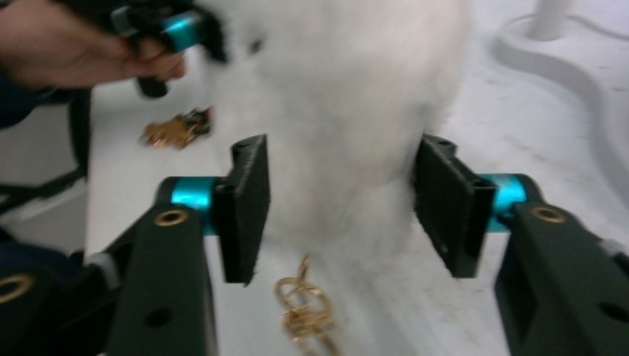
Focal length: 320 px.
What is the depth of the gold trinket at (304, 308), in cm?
15.0
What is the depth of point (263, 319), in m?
0.15
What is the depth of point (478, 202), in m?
0.08
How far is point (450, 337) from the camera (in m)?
0.13
